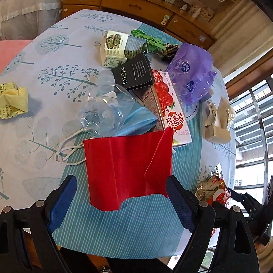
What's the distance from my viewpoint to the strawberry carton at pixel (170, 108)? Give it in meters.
0.183
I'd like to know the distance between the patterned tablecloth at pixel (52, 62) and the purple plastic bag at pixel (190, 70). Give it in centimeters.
29.1
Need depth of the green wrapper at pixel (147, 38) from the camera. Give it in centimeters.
22.5
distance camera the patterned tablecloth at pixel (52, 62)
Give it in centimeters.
19.7
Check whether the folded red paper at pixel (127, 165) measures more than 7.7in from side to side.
No.
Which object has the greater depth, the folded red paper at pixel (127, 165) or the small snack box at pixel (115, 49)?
small snack box
